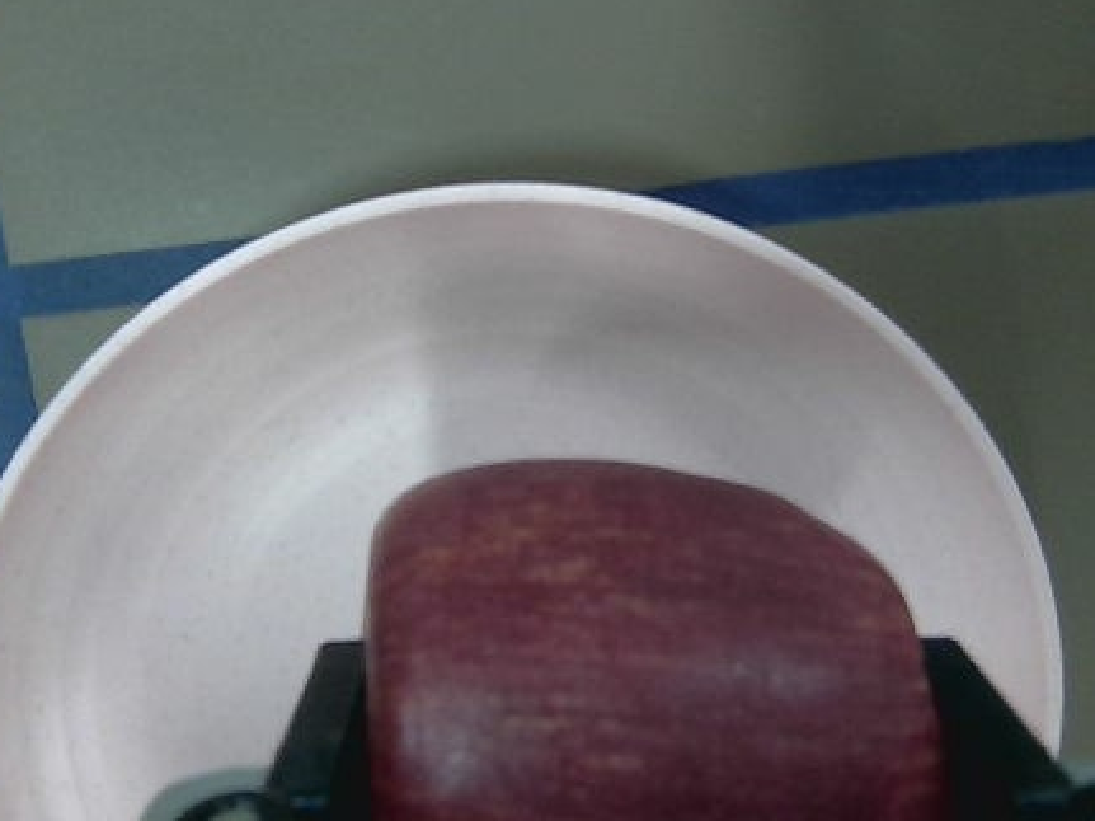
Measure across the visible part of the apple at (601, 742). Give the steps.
Actual size: about 6.0 cm
Endpoints: (369, 742), (938, 742)
Size in pixels = 938 - 369 = 569 px
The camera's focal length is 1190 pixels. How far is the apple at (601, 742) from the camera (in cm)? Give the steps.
Distance from the camera = focal length * actual size / size in pixels = 1190 * 6.0 / 569 = 12.5 cm
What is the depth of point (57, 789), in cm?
22.1
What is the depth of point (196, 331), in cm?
19.8
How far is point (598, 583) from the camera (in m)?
0.127
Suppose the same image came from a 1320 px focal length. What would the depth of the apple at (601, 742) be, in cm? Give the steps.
Distance from the camera = focal length * actual size / size in pixels = 1320 * 6.0 / 569 = 13.9 cm
